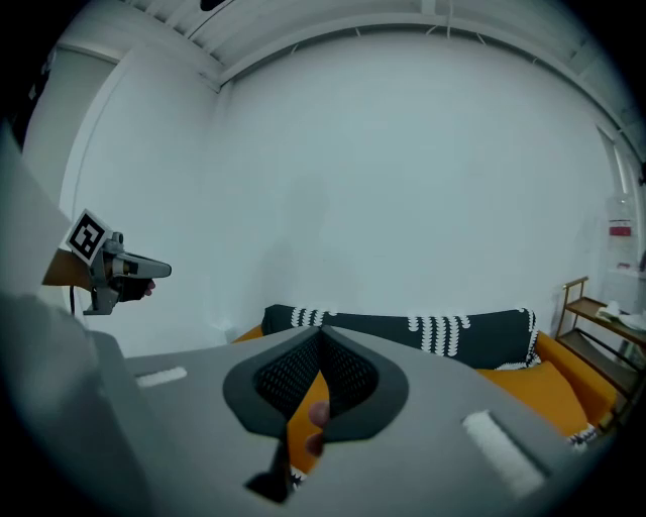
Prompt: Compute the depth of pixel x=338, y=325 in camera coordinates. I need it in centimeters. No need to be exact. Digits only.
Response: 69

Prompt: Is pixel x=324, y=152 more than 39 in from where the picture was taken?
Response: nope

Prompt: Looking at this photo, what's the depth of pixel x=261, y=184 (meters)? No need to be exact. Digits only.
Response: 0.86

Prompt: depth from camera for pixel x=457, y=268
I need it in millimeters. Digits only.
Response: 560

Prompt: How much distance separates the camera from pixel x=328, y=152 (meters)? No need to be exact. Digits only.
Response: 0.72

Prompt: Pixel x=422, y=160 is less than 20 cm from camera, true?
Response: nope

